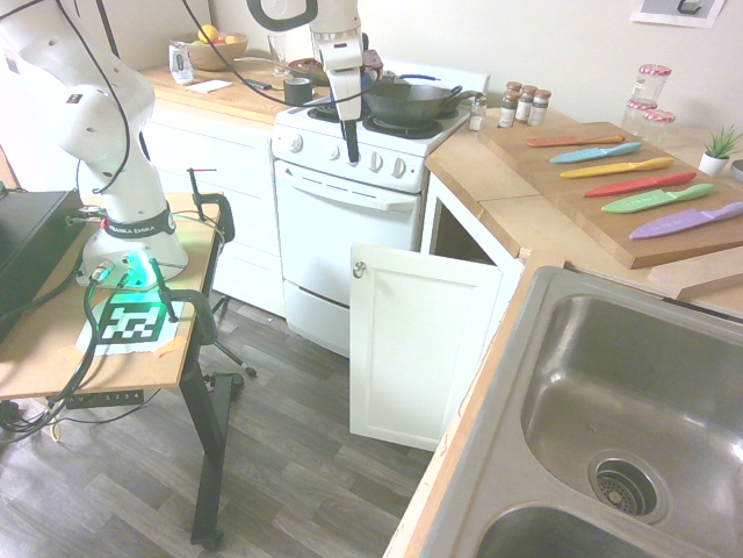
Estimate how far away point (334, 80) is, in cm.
74.5
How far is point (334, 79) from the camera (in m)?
0.744
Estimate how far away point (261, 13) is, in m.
0.709
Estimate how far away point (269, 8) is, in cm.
70.4
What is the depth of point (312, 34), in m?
0.766
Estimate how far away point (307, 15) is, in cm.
71.4
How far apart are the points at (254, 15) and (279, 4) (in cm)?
4.7
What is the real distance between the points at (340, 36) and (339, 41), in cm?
0.7
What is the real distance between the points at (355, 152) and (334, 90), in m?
0.146
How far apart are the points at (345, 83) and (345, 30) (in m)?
0.088
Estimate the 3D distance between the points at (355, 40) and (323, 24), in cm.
5.7
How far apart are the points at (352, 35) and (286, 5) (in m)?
0.115
